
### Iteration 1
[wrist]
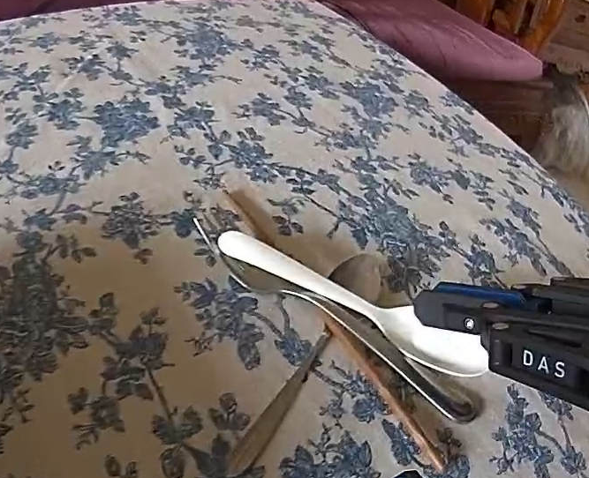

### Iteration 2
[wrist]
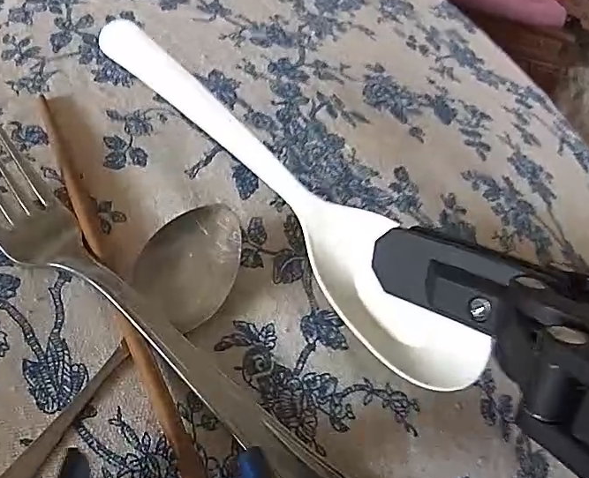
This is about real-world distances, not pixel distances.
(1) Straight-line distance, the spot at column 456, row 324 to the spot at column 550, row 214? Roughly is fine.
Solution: roughly 149 millimeters
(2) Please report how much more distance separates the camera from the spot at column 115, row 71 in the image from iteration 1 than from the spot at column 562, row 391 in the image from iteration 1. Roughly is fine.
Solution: roughly 282 millimeters
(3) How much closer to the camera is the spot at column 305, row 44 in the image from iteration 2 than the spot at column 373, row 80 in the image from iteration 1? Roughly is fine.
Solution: 251 millimeters
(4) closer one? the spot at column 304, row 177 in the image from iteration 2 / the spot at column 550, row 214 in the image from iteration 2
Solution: the spot at column 304, row 177 in the image from iteration 2
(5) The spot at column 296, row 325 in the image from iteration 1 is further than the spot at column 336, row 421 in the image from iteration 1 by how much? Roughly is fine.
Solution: roughly 38 millimeters
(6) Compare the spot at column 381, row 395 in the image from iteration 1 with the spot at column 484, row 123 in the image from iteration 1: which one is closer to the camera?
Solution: the spot at column 381, row 395 in the image from iteration 1
